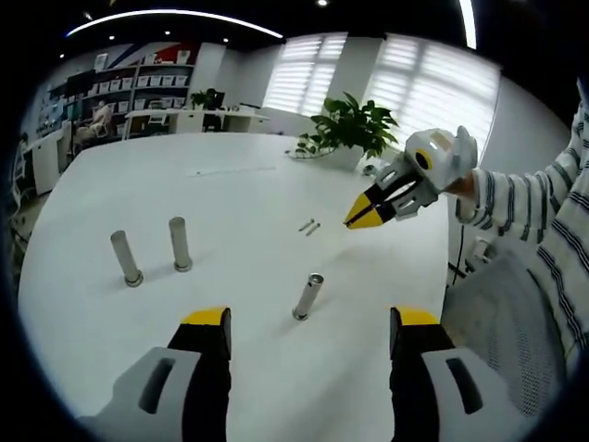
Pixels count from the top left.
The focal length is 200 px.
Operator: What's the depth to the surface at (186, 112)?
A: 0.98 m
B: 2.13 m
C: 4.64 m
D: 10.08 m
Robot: B
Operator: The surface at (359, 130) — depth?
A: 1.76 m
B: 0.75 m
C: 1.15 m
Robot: B
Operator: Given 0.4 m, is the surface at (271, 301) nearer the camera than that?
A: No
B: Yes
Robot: B
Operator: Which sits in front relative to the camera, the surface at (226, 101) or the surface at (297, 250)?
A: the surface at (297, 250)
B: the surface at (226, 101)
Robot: A
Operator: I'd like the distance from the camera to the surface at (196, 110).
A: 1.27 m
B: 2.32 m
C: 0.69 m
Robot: B
